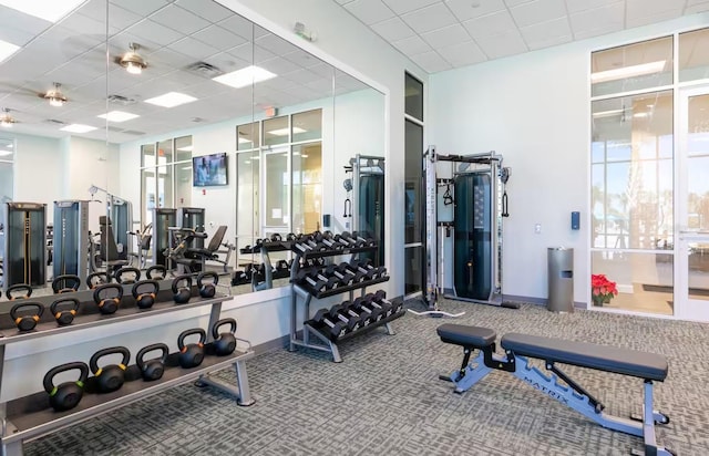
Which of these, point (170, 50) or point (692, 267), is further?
point (692, 267)

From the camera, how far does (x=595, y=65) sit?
17.7ft

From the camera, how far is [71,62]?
2699 millimetres

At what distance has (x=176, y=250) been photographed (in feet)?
10.8

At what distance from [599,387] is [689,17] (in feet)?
16.0

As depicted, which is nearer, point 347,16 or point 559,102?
point 347,16

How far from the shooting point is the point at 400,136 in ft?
18.7

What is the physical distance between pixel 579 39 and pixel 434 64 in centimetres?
205

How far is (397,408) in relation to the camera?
2.59 m

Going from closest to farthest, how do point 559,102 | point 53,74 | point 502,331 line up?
point 53,74 → point 502,331 → point 559,102

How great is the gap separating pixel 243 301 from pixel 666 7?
587cm

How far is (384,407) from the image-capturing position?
2605 millimetres

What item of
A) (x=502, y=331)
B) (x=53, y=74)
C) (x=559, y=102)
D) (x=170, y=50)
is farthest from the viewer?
(x=559, y=102)

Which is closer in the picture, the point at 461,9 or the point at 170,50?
the point at 170,50

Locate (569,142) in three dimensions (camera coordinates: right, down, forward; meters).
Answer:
(3.13, -1.25, 5.49)

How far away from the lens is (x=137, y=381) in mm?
2248

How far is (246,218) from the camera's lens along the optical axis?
13.4 feet

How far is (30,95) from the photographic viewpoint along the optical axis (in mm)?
2535

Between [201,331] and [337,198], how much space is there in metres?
2.82

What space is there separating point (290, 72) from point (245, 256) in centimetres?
211

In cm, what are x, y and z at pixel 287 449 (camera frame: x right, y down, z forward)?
(-38, 125, 213)

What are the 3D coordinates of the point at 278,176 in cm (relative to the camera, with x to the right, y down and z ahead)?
(-97, -66, 485)

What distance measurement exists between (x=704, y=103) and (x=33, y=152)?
708 centimetres
